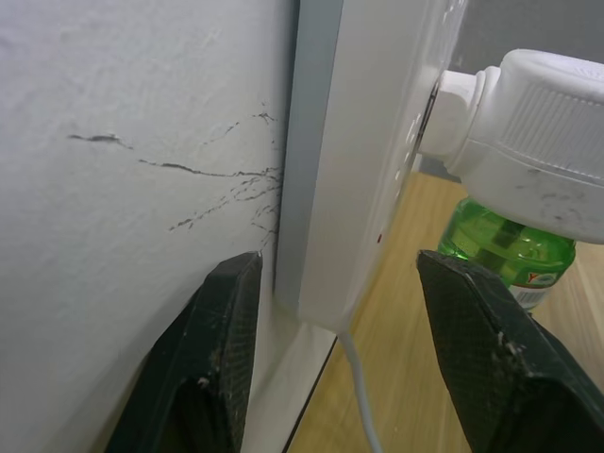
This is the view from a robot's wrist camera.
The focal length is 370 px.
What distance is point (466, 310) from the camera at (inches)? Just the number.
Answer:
2.9
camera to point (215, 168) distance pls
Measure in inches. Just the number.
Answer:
3.1
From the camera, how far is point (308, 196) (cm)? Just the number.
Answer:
10.5
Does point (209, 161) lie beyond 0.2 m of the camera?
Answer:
Nope
